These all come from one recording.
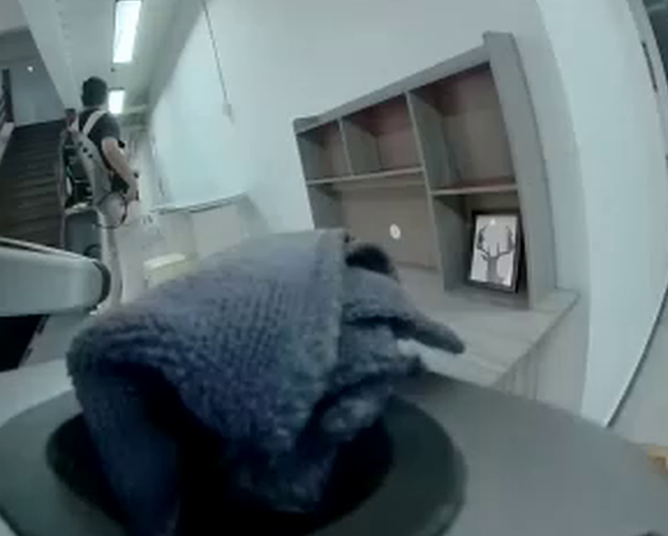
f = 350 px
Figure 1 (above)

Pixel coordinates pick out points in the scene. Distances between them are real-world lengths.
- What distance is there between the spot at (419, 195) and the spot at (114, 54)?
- The actual distance between the spot at (419, 195) and the spot at (114, 54) is close to 3.0 m.
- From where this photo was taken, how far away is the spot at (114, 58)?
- From the lens, the spot at (114, 58) is about 2.4 m away.
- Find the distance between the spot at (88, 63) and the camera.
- The spot at (88, 63) lies at roughly 2.8 m from the camera.
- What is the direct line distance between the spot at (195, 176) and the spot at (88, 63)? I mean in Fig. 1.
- The spot at (195, 176) and the spot at (88, 63) sit about 1.9 m from each other.
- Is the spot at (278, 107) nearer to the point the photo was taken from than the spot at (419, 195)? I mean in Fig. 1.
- No
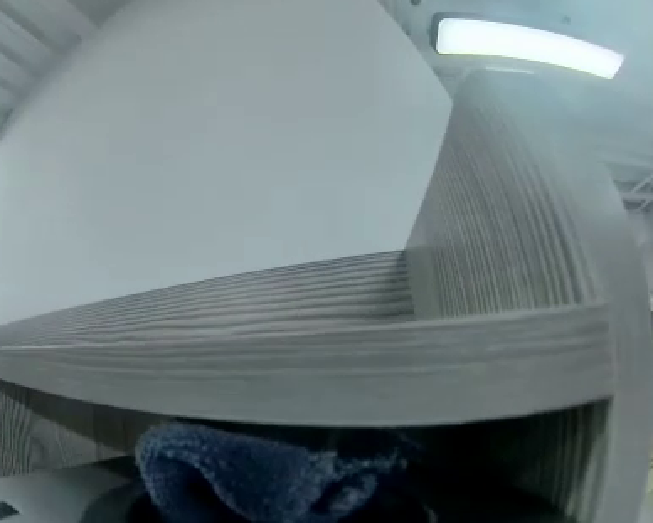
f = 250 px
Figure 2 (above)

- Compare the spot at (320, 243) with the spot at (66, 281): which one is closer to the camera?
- Between the spot at (320, 243) and the spot at (66, 281), the one more in the foreground is the spot at (320, 243).
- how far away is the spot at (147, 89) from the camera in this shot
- The spot at (147, 89) appears at a camera distance of 0.3 m.
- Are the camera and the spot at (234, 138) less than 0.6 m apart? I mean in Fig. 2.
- Yes
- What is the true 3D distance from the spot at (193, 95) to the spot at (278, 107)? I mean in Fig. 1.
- Between the spot at (193, 95) and the spot at (278, 107), the distance is 1.5 m.
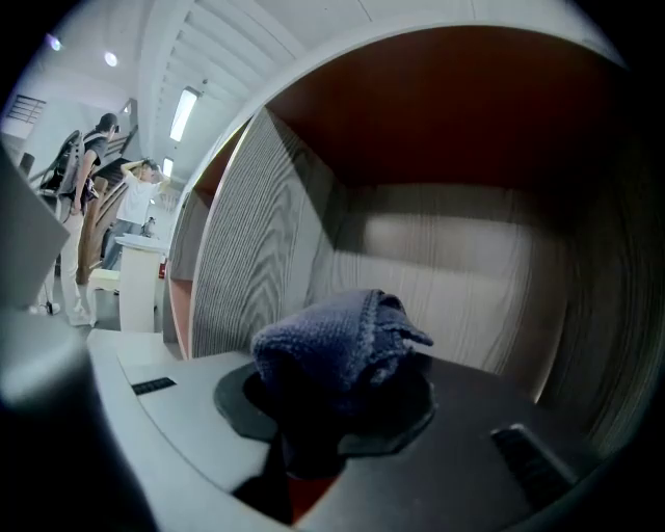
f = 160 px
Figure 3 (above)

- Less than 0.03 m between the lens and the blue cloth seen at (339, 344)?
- No
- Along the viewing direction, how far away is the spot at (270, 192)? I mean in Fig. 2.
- The spot at (270, 192) sits 0.2 m from the camera.
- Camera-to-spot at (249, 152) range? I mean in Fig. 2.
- Looking through the camera, the spot at (249, 152) is about 0.2 m away.
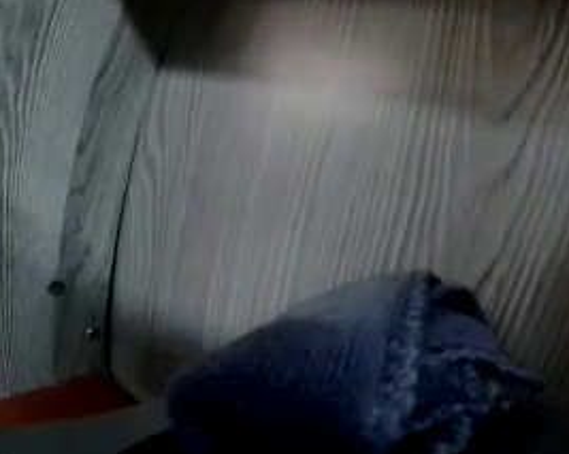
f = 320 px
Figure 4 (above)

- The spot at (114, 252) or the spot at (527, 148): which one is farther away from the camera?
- Of the spot at (114, 252) and the spot at (527, 148), the one sitting further away is the spot at (114, 252).
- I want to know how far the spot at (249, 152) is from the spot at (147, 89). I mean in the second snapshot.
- As the crow flies, the spot at (249, 152) to the spot at (147, 89) is 0.3 m.
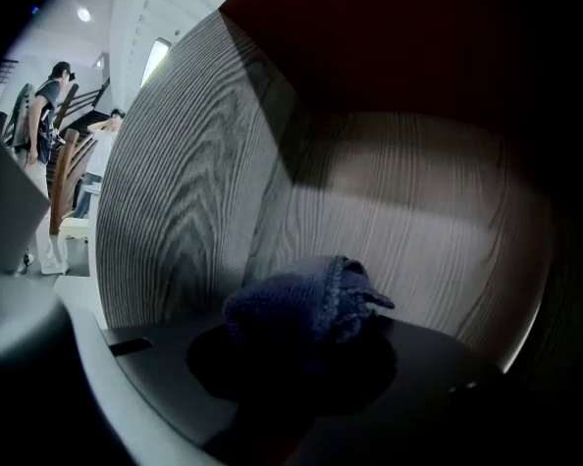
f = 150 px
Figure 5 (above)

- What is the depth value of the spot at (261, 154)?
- The picture puts the spot at (261, 154) at a depth of 0.1 m.
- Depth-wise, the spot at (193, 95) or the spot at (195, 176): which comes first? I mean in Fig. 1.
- Of the spot at (193, 95) and the spot at (195, 176), the camera is closer to the spot at (193, 95).
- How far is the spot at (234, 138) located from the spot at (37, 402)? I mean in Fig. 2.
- The real-world distance between the spot at (234, 138) and the spot at (37, 402) is approximately 0.3 m.
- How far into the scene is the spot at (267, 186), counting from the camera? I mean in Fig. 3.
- Judging by eye, the spot at (267, 186) is 0.1 m from the camera.
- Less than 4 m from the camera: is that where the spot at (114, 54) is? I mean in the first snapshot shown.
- Yes
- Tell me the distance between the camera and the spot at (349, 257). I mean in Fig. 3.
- From where the picture was taken, the spot at (349, 257) is about 0.2 m away.
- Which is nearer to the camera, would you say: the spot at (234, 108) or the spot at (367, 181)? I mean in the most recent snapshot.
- Comparing the spot at (234, 108) and the spot at (367, 181), the smaller distance from the camera belongs to the spot at (234, 108).
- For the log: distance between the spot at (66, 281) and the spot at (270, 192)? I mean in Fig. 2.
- Measured point to point, the spot at (66, 281) and the spot at (270, 192) are 0.3 m apart.
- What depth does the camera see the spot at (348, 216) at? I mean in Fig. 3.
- The distance from the camera to the spot at (348, 216) comes out to 0.2 m.
